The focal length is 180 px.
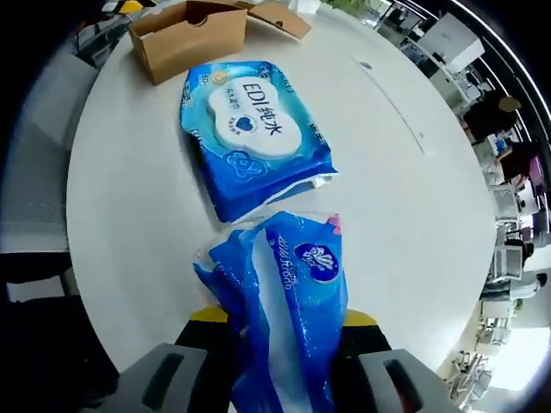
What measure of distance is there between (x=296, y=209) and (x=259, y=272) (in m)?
0.11

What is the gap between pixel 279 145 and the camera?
0.15m

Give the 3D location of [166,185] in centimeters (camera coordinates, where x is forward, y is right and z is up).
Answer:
(15.5, -10.5, 2.2)

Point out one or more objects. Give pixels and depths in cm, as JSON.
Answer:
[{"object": "flat blue wet-wipe packet", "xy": [254, 136], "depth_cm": 14.2}, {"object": "white round table", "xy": [406, 206], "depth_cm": 20.8}]

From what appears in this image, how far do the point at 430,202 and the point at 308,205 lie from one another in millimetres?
227

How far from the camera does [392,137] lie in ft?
0.78

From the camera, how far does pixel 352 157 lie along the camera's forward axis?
0.20 m

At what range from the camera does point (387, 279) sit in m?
0.17

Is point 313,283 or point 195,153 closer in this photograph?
point 313,283

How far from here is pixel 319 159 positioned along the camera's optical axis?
0.481 ft

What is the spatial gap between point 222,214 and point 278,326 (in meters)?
0.09

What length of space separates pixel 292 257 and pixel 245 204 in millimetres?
63

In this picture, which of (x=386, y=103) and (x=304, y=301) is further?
(x=386, y=103)

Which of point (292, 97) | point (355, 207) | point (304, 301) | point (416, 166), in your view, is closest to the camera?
point (304, 301)

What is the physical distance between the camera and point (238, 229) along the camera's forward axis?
90mm

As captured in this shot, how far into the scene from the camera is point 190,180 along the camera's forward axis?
0.528 feet

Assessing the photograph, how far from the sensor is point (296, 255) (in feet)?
0.24

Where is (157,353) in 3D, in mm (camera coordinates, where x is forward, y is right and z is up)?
(43, -47, -55)
